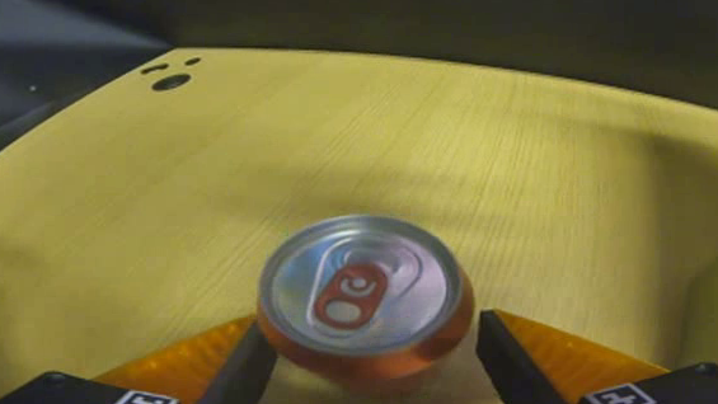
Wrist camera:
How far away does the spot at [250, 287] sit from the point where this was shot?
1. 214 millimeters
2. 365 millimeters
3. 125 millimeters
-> 1
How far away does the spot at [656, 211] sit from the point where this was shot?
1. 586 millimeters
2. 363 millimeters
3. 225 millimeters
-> 3
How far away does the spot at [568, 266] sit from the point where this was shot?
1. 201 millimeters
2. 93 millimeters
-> 1
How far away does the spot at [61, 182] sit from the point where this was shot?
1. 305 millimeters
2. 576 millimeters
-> 1
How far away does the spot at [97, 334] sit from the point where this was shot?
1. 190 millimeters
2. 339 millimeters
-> 1
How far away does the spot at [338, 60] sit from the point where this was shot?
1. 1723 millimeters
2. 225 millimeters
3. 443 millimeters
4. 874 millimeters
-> 3
